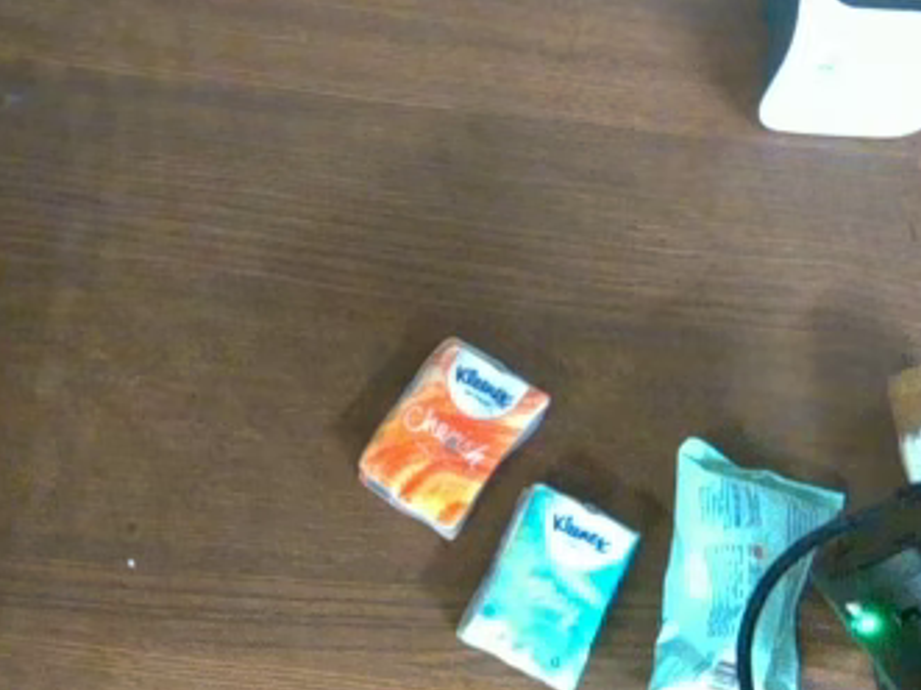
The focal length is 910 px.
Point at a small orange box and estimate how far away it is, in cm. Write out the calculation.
Pixel: (463, 418)
Endpoints: (398, 508), (501, 366)
Size in pixels = sqrt((501 - 398)^2 + (508 - 366)^2) = 175 px
Physical size: about 7.8 cm
Distance = focal length * physical size / size in pixels = 910 * 7.8 / 175 = 40.6 cm
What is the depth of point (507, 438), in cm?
39.3
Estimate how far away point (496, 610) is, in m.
0.38
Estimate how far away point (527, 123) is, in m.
0.45
